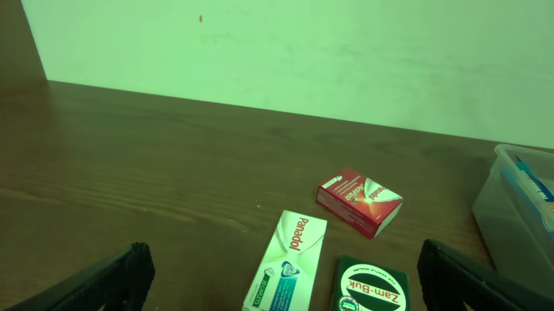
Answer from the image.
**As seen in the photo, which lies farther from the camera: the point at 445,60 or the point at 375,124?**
That would be the point at 375,124.

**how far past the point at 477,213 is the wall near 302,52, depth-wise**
Estimated 17.1 cm.

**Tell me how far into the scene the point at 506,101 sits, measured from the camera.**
Looks like 56.1 cm.

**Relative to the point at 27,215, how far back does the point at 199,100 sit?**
About 31.3 cm further away.

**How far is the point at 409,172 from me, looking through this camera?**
Approximately 46.5 cm.

